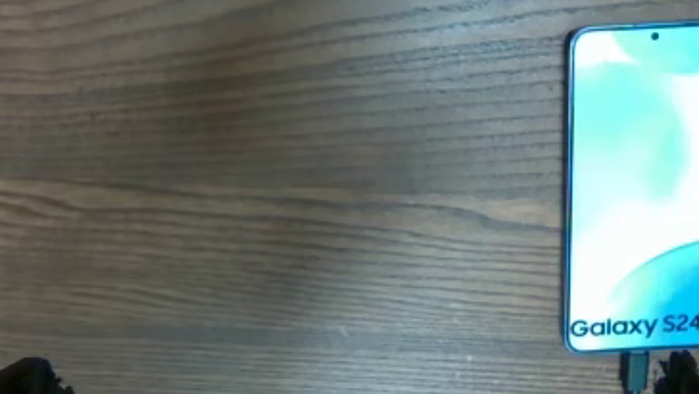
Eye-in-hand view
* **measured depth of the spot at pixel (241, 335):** 31.6 centimeters
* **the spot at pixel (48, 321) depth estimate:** 31.6 centimeters
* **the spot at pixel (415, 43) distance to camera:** 27.9 centimeters
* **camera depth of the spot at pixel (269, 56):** 28.2 centimeters
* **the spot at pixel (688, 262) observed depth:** 29.4 centimeters
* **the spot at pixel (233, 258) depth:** 30.6 centimeters
